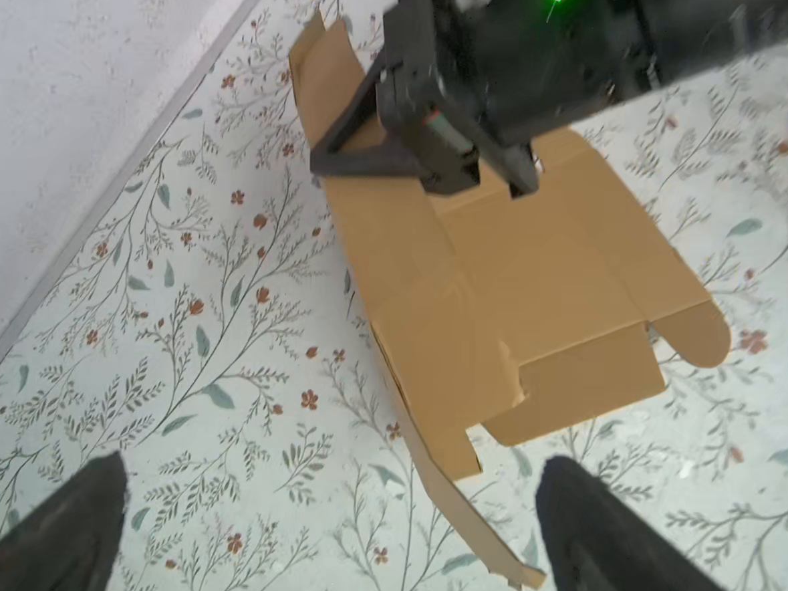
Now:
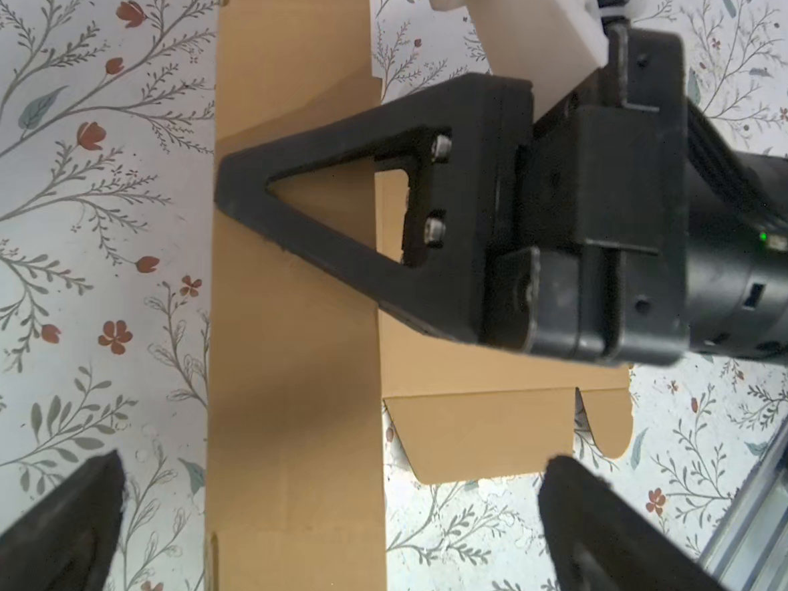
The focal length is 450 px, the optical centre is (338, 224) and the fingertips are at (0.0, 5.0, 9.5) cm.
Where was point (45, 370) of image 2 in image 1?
[282, 430]
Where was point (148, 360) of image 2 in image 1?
[331, 407]
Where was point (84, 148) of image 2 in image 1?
[261, 302]
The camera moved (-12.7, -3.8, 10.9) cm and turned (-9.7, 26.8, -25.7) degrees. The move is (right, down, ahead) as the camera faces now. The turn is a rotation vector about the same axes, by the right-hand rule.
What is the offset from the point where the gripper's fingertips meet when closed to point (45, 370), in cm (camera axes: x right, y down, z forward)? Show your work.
Match in image 1: (282, 430)
Lens distortion: small, but non-square pixels can throw off triangulation
Depth ~ 22.6 cm
Right of the camera ~ -14.6 cm
Down from the camera ~ 6.8 cm
Offset = (right, down, depth) - fingertips = (-14.6, 6.8, 22.6) - (0.0, 5.0, 9.5) = (-14.6, 1.8, 13.1) cm
Between the fingers? no
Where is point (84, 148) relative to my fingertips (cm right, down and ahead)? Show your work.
Match in image 1: (261, 302)
Lens distortion: small
Without the rotation = (261, 302) rotated by (9.7, -26.8, 25.7) degrees = (-2, 130)
Shift in x = -2 - 84 = -86 px
Pixels from centre = -2 - 338 = -340 px
Depth = (focal length * move right - pixels from centre * move ahead) / shift = (450 * (-12.7) - (-340) * 10.9) / (-86) = (-5715 - (-3706)) / (-86) = -2009 / (-86) = 23.4 cm
Right of the camera ~ -13.1 cm
Down from the camera ~ -3.7 cm
Offset = (right, down, depth) - fingertips = (-13.1, -3.7, 23.4) - (0.0, 5.0, 9.5) = (-13.1, -8.7, 13.9) cm
Between the fingers? no
